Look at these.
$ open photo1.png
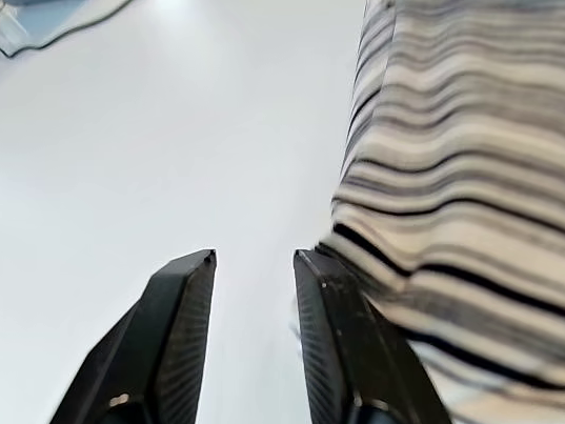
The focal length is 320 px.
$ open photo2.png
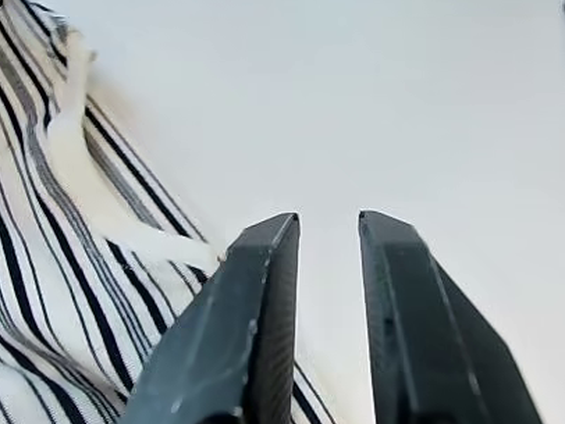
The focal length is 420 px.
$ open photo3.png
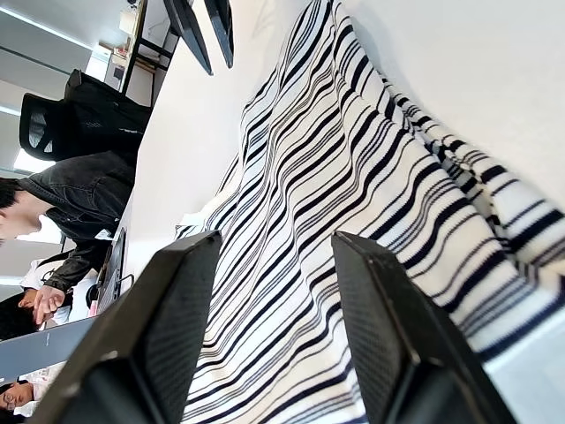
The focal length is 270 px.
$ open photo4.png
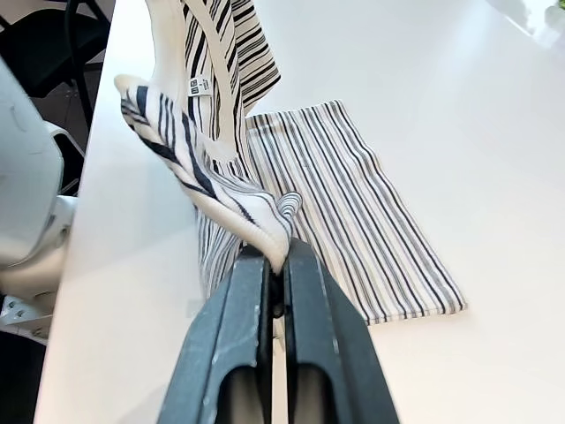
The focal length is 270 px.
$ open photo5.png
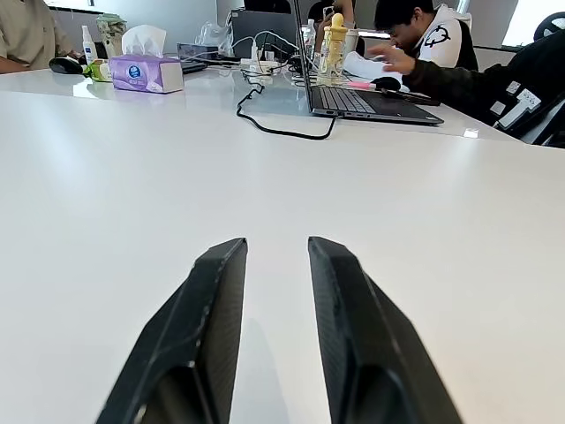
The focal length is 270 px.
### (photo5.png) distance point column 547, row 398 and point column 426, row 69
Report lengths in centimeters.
100.0 cm.

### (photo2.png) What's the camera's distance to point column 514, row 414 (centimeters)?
5.1 cm.

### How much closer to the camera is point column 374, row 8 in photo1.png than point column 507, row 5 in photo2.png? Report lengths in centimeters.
10.7 cm.

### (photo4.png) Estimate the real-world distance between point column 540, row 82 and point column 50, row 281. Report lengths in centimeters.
76.5 cm.

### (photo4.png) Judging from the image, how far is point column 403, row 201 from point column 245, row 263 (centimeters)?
29.3 cm.

